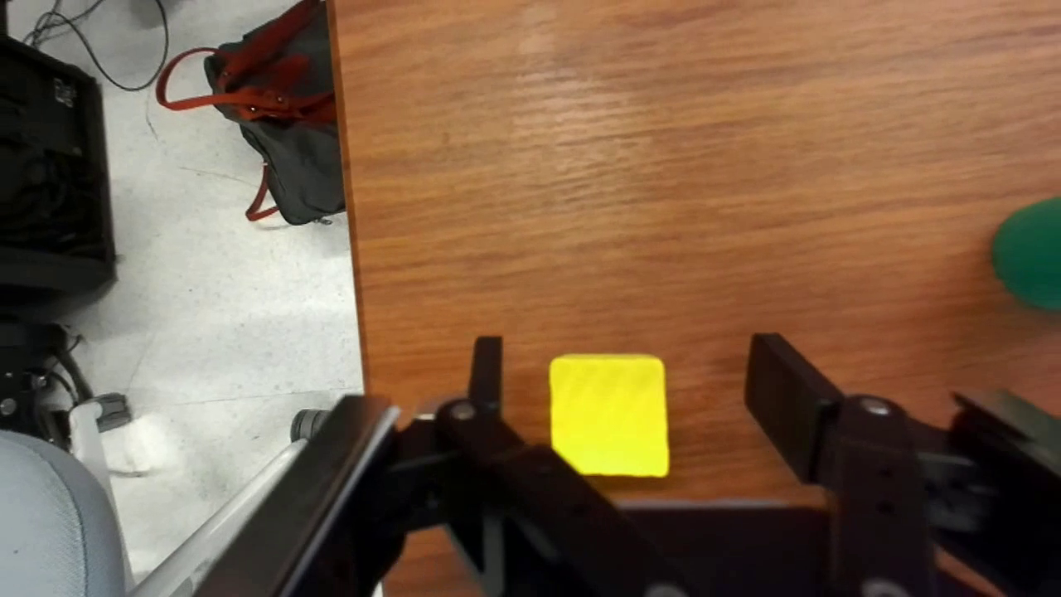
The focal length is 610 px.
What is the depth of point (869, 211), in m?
0.181
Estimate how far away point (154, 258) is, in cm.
107.7
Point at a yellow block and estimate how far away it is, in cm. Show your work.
Pixel: (606, 386)
Edges: (609, 355), (609, 474)
Size in the image = 474 - 355 = 119 px
Real size ≈ 3.2 cm
Distance from the camera = focal length × real size / size in the image = 610 × 3.2 / 119 = 16.4 cm
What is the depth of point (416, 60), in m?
0.206
